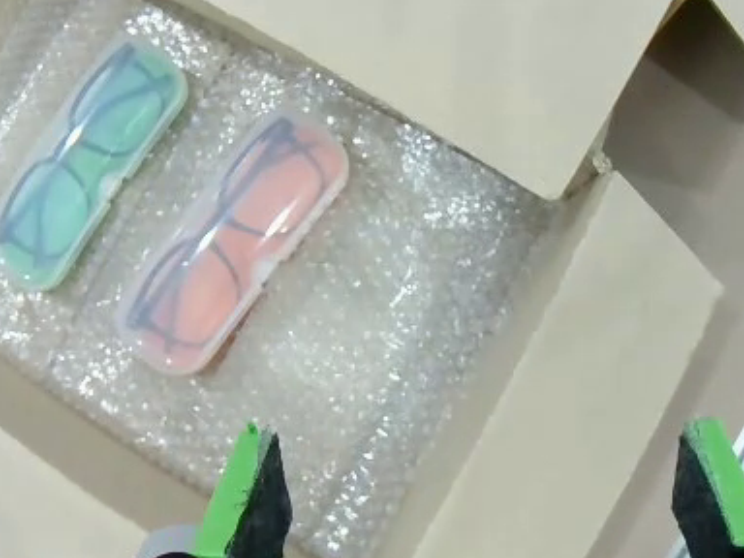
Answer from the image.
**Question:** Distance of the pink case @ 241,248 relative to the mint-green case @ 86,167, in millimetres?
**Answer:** 116 mm

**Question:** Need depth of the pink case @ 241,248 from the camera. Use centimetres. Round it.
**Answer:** 39 cm

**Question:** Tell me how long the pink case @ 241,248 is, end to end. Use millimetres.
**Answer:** 173 mm

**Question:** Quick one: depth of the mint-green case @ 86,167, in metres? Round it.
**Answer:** 0.39 m

